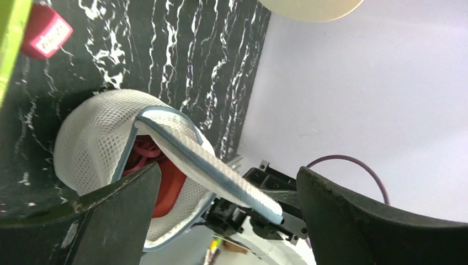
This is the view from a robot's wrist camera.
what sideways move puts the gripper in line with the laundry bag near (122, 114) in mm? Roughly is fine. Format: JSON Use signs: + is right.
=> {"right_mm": -98}
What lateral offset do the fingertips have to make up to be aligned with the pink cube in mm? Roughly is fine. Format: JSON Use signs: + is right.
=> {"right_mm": -140}
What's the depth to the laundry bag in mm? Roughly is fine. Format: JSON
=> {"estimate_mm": 222}
